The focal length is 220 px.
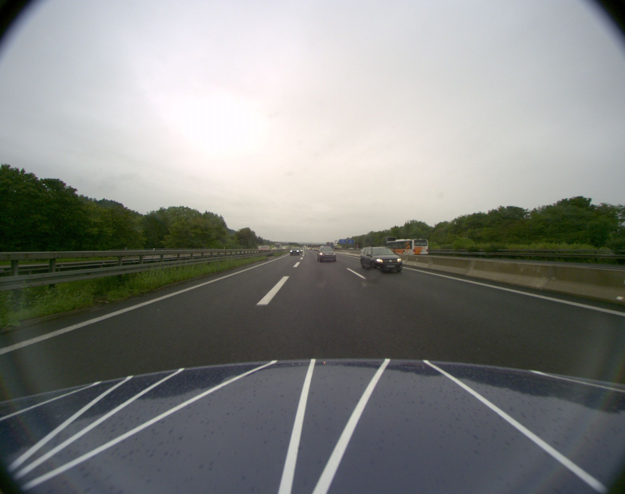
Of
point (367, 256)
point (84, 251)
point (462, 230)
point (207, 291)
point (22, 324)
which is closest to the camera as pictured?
point (22, 324)

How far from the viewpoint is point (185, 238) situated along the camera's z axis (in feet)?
165

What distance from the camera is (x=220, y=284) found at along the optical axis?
10778 millimetres

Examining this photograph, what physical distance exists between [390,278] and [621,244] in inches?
798

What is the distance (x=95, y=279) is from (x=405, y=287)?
1084 cm

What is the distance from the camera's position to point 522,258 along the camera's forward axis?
81.3 feet

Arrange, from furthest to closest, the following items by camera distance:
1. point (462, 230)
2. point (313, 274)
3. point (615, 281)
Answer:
point (462, 230) > point (313, 274) > point (615, 281)

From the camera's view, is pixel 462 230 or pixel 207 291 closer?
pixel 207 291

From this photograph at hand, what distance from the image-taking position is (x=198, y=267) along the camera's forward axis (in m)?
13.1

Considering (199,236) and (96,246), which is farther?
(199,236)

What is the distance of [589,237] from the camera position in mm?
39569

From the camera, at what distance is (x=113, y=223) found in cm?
3107

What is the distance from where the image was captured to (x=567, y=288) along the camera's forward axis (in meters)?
6.46

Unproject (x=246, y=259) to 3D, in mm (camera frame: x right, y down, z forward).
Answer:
(-7072, 1096, 23176)

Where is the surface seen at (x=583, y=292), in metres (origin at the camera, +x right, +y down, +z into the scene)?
(7.40, 1.19, 6.02)

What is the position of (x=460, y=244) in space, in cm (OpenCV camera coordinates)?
(2271, -80, 3400)

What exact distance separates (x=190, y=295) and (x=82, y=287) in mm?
3335

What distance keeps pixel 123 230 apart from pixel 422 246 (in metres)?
44.3

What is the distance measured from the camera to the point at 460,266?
11128mm

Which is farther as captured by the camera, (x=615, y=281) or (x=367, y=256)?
(x=367, y=256)

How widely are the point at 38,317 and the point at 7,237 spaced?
101 feet

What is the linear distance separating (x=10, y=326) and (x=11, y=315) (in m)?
0.65

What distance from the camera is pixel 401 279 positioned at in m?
10.8
